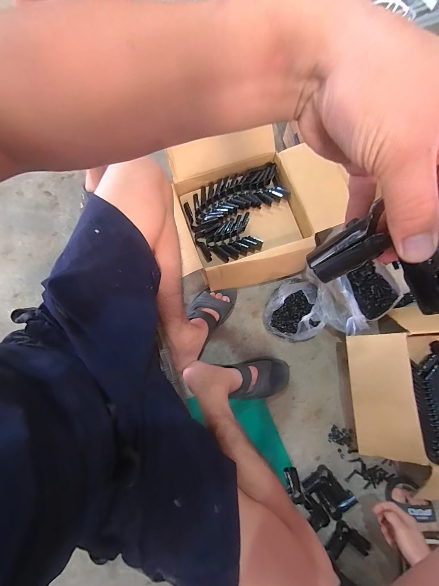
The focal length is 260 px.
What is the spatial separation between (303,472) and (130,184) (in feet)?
2.613

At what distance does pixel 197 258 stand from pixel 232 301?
0.598ft

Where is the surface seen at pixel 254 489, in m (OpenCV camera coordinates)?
(0.057, 0.325, 0.407)

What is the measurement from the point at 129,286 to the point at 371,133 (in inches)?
16.43

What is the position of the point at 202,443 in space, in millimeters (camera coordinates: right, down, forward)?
(-29, 256, 424)

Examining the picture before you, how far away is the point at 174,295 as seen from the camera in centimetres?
57.1

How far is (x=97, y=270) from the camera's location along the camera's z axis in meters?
0.455

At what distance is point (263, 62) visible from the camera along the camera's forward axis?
6.21 inches

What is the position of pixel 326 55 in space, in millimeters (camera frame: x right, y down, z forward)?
(54, -119, 140)

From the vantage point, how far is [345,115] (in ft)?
0.476

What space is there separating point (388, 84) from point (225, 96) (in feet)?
0.302

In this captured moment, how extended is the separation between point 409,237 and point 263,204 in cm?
65.5

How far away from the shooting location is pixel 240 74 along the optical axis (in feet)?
0.542

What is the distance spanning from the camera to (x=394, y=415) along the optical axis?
1.985 feet

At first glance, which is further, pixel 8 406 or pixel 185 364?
pixel 185 364

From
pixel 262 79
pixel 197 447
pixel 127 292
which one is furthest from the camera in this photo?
pixel 127 292

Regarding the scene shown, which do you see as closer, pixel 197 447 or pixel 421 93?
pixel 421 93

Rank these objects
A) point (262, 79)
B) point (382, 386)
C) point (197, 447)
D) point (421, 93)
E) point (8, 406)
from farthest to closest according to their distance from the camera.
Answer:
point (382, 386), point (197, 447), point (8, 406), point (262, 79), point (421, 93)

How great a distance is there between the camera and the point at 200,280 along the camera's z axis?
2.682 feet

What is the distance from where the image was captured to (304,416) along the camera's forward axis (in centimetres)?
70.9

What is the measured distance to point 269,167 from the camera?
0.784m

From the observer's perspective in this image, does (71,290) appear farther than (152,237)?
No

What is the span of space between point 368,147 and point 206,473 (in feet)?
1.492
